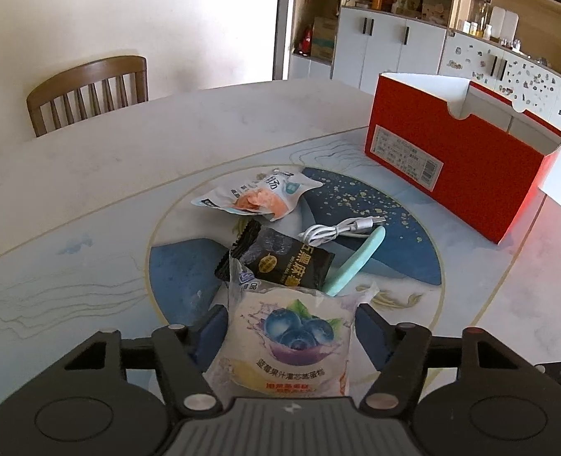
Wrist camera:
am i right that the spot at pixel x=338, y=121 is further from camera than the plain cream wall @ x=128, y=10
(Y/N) N
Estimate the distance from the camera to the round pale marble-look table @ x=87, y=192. The depth of the round pale marble-look table @ x=87, y=192 is 29.5 cm.
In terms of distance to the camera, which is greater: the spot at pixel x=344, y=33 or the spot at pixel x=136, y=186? As for the spot at pixel x=344, y=33 and the spot at pixel x=136, y=186, the farther away is the spot at pixel x=344, y=33.
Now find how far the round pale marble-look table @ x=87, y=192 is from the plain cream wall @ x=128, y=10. The distance from the plain cream wall @ x=128, y=10 to the round pale marble-look table @ x=87, y=192 is 95.9 cm.
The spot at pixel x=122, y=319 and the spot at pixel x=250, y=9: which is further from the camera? When the spot at pixel x=122, y=319 and the spot at pixel x=250, y=9 are compared by camera distance, the farther is the spot at pixel x=250, y=9.
